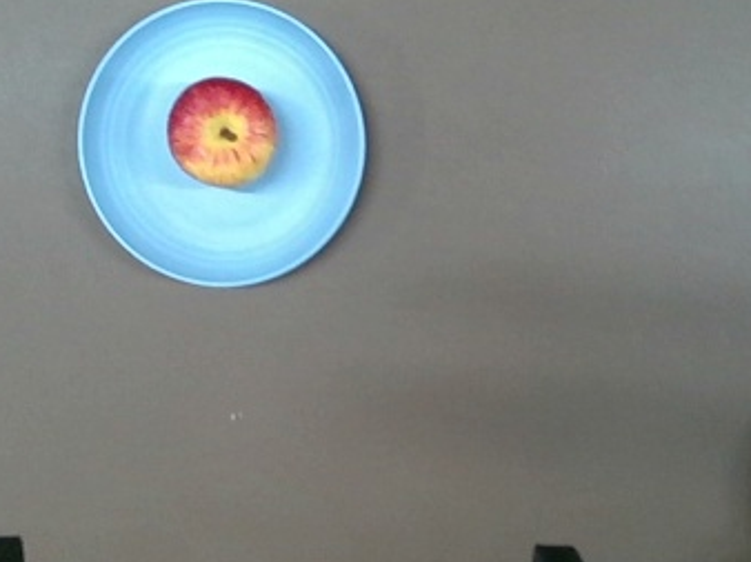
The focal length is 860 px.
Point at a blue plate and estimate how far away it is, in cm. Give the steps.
Position in the image: (209, 236)
Edge pixels: (81, 142), (365, 142)
Span in the image = 365 - 81 = 284 px
True span ≈ 19.8 cm
Distance = focal length × true span / span in the image = 860 × 19.8 / 284 = 60.0 cm
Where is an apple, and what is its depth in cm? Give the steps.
Position in the image: (221, 116)
Edge pixels: (167, 132), (276, 132)
Span in the image = 276 - 167 = 109 px
True span ≈ 7.0 cm
Distance = focal length × true span / span in the image = 860 × 7.0 / 109 = 55.2 cm
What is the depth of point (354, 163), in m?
0.603
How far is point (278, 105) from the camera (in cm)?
61.0
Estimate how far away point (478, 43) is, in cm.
61.6
